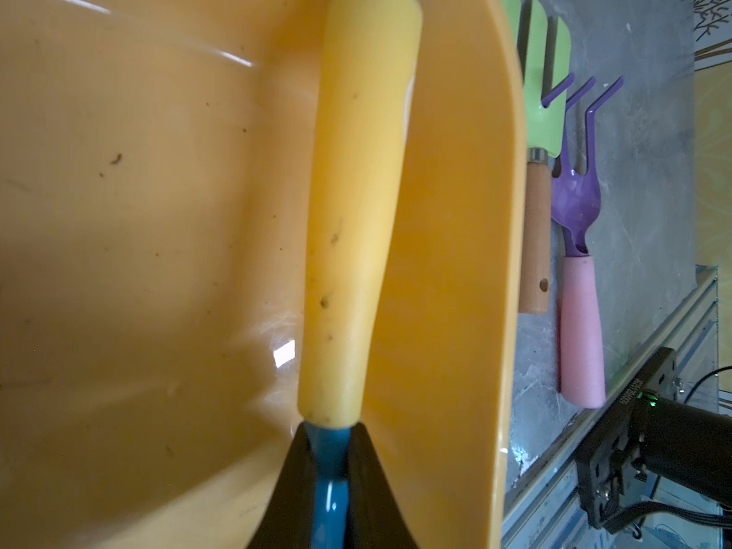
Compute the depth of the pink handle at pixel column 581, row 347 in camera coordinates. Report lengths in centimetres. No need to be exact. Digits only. 22
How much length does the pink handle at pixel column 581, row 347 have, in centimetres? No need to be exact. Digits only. 10
